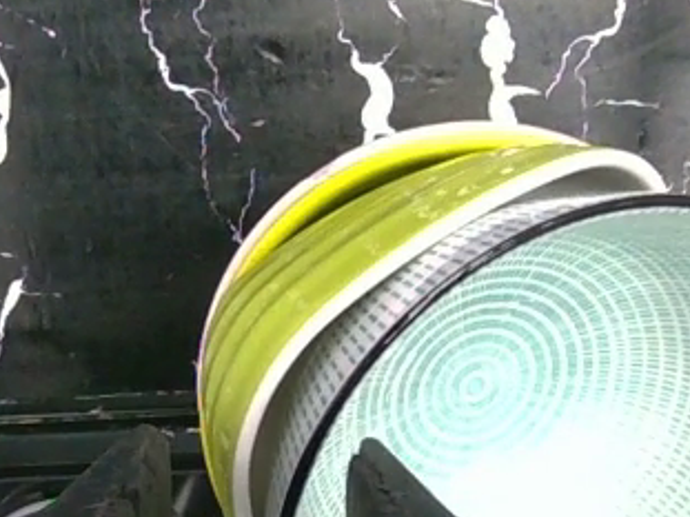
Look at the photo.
<question>How far are pixel x=207, y=136 and pixel x=495, y=98 from each other? Use inches. No need to be exact. Reply in plain English.</question>
<answer>As the crow flies, pixel x=207, y=136 to pixel x=495, y=98 is 3 inches.</answer>
<question>How much is the distance from pixel x=116, y=240 to pixel x=85, y=491? Use inches. No need to be exact. Reply in plain English.</question>
<answer>In the real scene, pixel x=116, y=240 and pixel x=85, y=491 are separated by 6 inches, point to point.</answer>
<question>Which is farther out, pixel x=85, y=491 or pixel x=424, y=38? Reply in plain English.</question>
<answer>As for pixel x=85, y=491 and pixel x=424, y=38, the farther away is pixel x=424, y=38.</answer>
<question>what is distance of pixel x=207, y=136 to the camera
Use inches. No need to be exact. Reply in plain English.</question>
<answer>Pixel x=207, y=136 appears at a camera distance of 10 inches.</answer>
